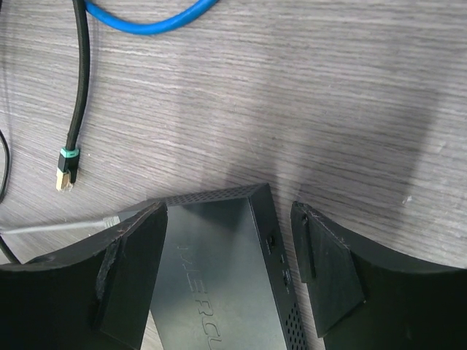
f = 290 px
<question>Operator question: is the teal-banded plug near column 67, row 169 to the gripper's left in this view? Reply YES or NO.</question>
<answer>YES</answer>
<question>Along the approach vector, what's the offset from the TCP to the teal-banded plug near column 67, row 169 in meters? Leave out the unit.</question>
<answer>0.068</answer>
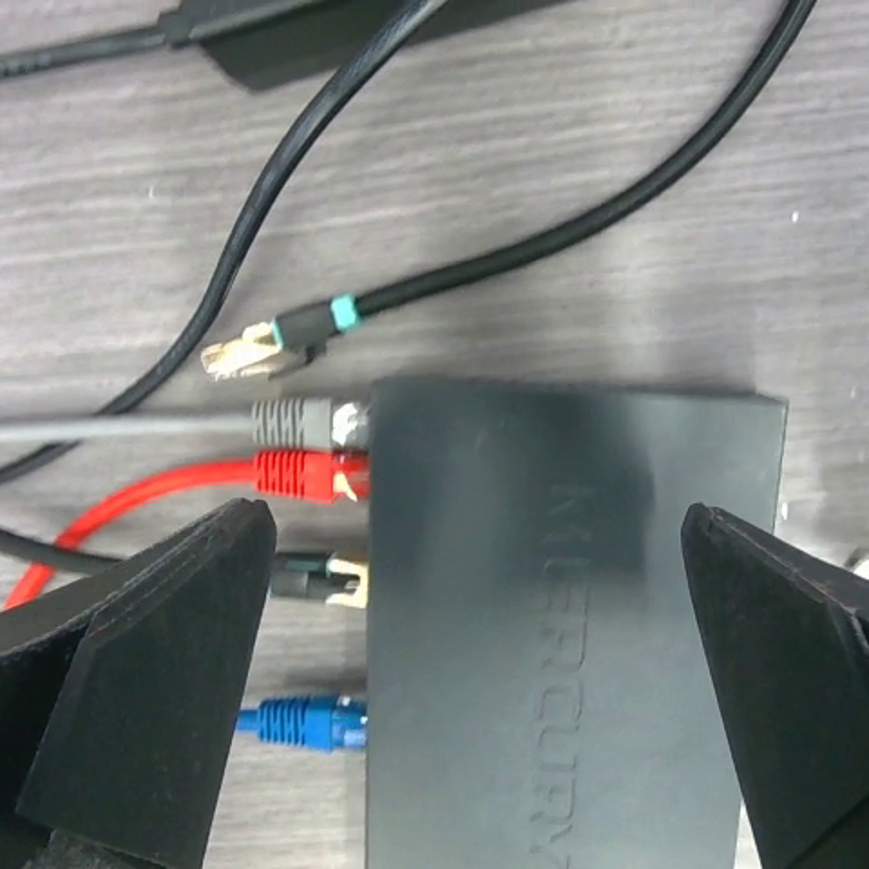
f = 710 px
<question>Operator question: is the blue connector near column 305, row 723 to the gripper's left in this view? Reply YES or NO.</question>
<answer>YES</answer>
